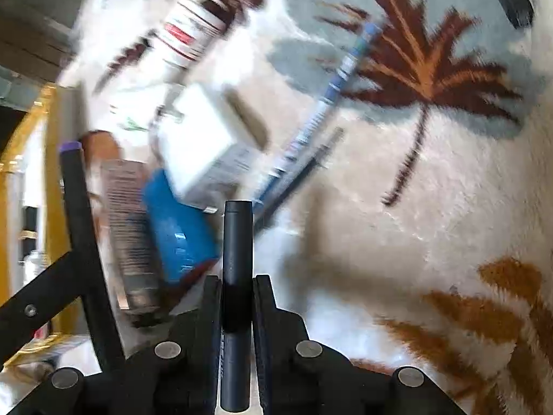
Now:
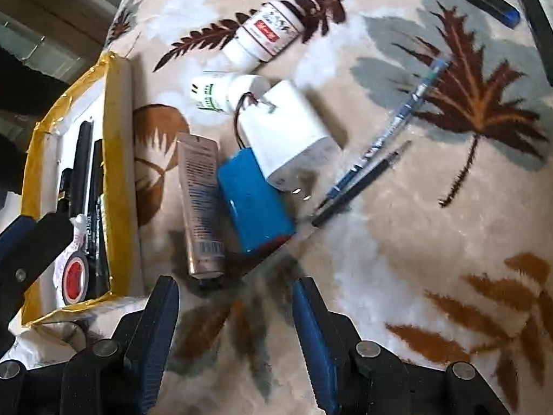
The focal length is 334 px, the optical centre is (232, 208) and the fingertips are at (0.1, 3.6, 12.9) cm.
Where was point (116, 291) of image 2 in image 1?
[64, 330]
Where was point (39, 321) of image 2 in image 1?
[11, 362]
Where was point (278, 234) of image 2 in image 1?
[201, 260]
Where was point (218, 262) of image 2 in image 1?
[151, 295]
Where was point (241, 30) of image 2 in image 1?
[155, 39]
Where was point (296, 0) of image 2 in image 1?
out of view
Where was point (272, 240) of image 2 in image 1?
[196, 267]
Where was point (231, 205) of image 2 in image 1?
[156, 232]
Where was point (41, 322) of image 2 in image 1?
[14, 363]
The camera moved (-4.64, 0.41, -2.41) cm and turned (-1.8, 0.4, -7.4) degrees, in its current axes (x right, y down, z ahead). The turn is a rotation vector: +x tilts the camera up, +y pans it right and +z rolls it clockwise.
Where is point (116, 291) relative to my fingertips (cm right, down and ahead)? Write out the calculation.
Same point in image 1: (64, 330)
Lens distortion: too large to triangulate
Depth ≈ 22.9 cm
Right of the camera ≈ -8.5 cm
Down from the camera ≈ 6.1 cm
Offset = (right, down, depth) - fingertips = (-8.5, 6.1, 22.9) - (0.1, 3.6, 12.9) = (-8.6, 2.5, 10.0) cm
Between the fingers? no
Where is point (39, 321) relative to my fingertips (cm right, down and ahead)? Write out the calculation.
Same point in image 1: (11, 362)
Lens distortion: too large to triangulate
Depth ≈ 26.9 cm
Right of the camera ≈ -18.6 cm
Down from the camera ≈ 10.9 cm
Offset = (right, down, depth) - fingertips = (-18.6, 10.9, 26.9) - (0.1, 3.6, 12.9) = (-18.7, 7.3, 14.0) cm
Between the fingers? no
